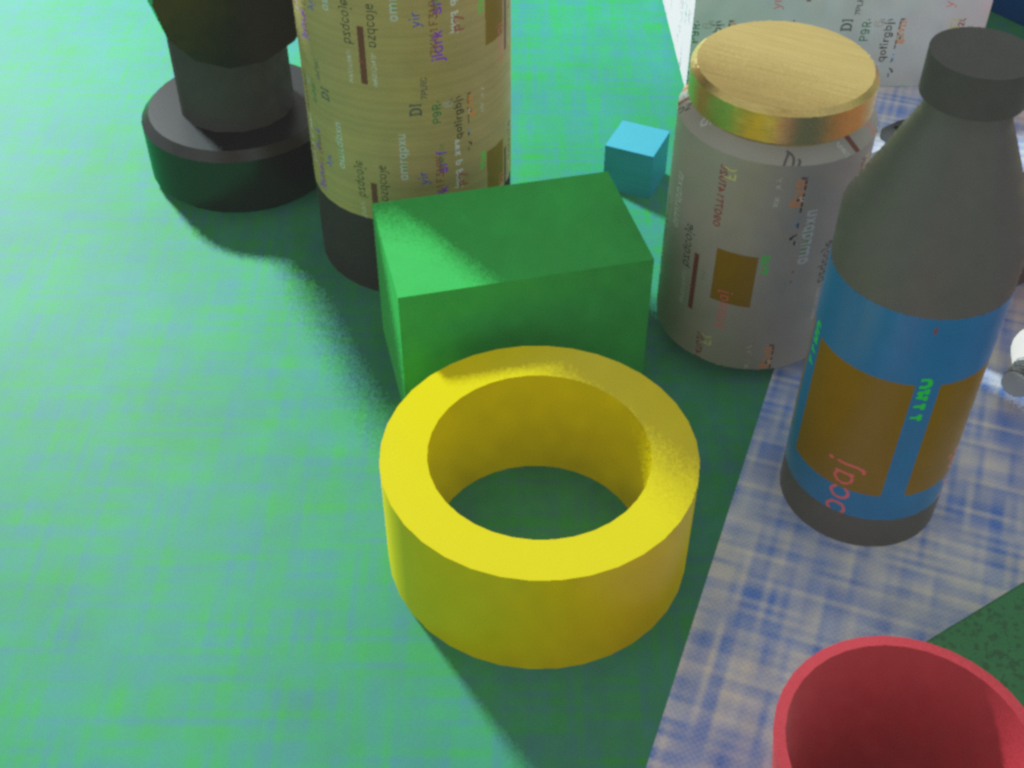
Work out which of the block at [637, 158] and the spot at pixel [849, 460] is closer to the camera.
the spot at pixel [849, 460]
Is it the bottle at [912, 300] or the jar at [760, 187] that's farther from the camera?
the jar
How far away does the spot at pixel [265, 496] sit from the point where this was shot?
roughly 46.6 cm
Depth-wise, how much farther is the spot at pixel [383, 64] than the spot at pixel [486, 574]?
roughly 9.3 cm
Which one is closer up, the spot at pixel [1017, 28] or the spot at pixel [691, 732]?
the spot at pixel [691, 732]
